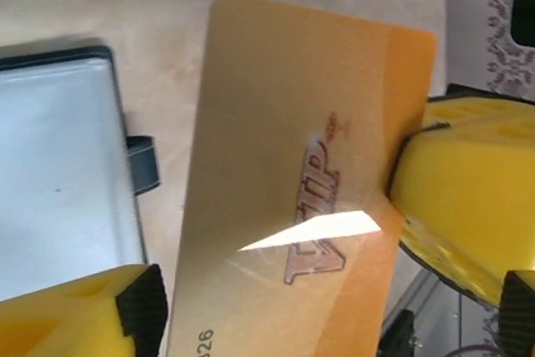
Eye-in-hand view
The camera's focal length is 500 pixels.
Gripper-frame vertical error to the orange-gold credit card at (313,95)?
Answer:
3.6 cm up
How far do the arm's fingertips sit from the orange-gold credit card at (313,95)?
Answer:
approx. 3.8 cm
